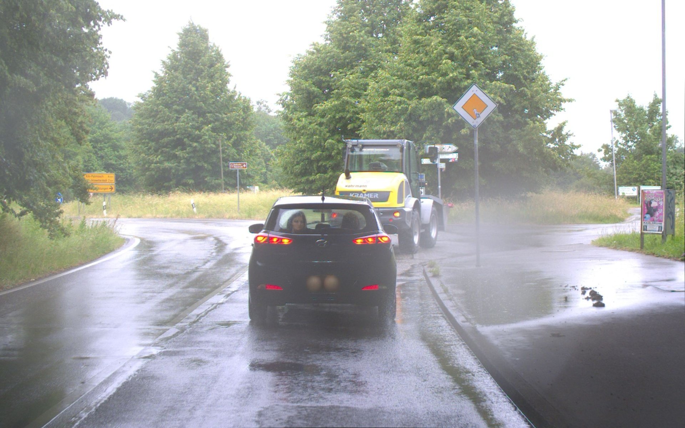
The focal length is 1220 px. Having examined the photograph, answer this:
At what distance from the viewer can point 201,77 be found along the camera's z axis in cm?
7775

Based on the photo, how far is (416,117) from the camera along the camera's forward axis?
166 feet

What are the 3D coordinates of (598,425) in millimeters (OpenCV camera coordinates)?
(1560, 1293, 7382)

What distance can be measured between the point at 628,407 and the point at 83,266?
55.1 ft

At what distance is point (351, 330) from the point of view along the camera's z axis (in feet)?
43.9

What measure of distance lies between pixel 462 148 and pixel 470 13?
246 inches

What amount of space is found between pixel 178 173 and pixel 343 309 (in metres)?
65.1

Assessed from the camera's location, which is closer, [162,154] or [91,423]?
[91,423]

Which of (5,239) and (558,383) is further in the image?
(5,239)

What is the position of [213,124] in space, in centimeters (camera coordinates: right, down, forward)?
(-798, -530, 7678)

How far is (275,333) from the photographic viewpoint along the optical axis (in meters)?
13.2

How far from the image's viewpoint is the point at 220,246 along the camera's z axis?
13387 mm

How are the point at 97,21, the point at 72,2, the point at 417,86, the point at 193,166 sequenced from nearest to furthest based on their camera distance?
the point at 72,2, the point at 97,21, the point at 417,86, the point at 193,166

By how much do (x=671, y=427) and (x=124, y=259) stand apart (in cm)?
1877

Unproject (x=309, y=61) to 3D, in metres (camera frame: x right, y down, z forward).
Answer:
(-1.53, -7.45, 61.87)

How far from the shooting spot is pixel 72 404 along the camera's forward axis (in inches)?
337

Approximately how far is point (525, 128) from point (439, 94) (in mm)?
4203

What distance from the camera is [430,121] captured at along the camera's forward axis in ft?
167

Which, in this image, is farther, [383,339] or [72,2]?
[72,2]

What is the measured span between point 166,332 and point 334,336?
1.81 metres

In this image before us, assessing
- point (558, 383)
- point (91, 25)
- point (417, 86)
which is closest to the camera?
point (558, 383)

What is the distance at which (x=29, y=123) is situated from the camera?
21359mm

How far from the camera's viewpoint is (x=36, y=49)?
19937mm
